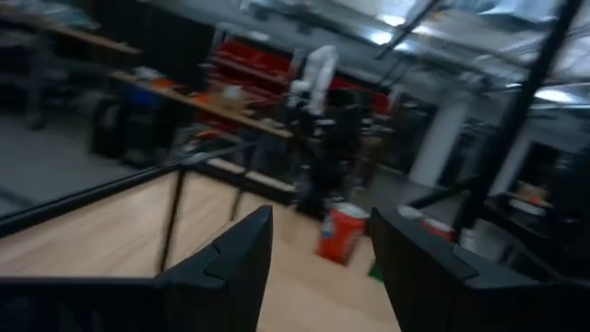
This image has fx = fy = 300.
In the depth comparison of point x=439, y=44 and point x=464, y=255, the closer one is point x=464, y=255.
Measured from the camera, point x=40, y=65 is 3.0 m away.
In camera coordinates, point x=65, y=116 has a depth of 3.5 m.
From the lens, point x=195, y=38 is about 3.6 m away.
